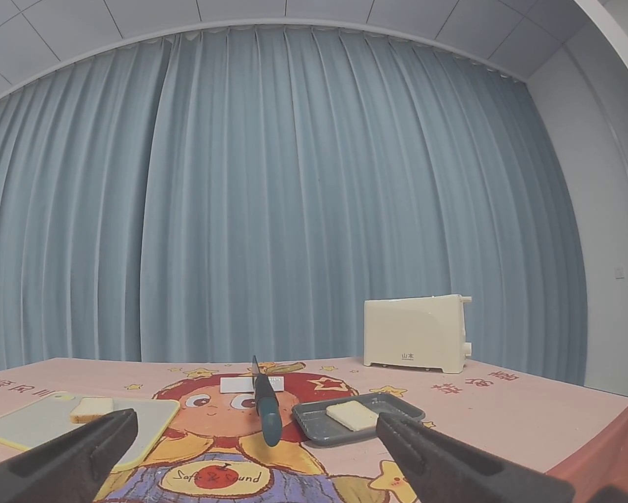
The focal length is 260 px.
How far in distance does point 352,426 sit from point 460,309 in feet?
1.175

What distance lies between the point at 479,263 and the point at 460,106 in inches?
43.15

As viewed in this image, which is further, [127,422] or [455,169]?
[455,169]

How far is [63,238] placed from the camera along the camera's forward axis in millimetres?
1009

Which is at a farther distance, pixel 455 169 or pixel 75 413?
pixel 455 169

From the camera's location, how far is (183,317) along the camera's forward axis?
3.375ft

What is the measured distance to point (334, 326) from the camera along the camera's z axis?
46.16 inches

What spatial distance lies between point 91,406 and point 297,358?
3.062 ft

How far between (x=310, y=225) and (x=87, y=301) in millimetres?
1207

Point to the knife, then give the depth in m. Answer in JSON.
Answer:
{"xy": [266, 404], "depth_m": 0.223}

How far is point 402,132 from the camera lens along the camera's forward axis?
1456mm

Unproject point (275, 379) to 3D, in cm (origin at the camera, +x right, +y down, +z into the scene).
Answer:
(-6.3, 22.2, 40.8)

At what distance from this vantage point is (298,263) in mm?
1181

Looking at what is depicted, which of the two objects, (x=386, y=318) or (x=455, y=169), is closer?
(x=386, y=318)

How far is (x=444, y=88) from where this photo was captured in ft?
5.359

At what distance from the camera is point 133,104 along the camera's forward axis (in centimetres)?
122.0

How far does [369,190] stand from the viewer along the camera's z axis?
1.333 meters

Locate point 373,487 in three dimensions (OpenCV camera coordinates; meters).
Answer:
(0.060, 0.188, 0.159)
